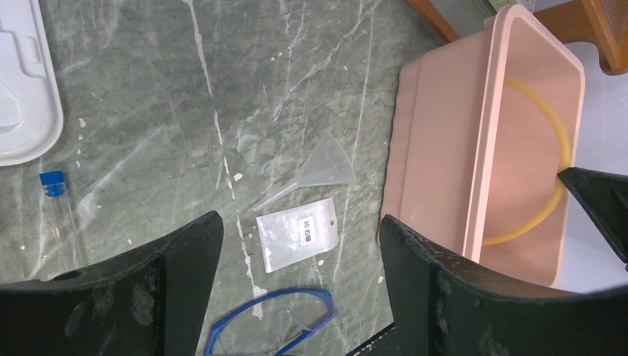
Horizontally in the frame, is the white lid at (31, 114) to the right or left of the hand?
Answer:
Left
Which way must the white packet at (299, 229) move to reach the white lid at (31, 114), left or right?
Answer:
Left
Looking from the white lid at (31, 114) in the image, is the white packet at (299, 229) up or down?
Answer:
Down
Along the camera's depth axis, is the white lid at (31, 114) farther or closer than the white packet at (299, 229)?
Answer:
Closer
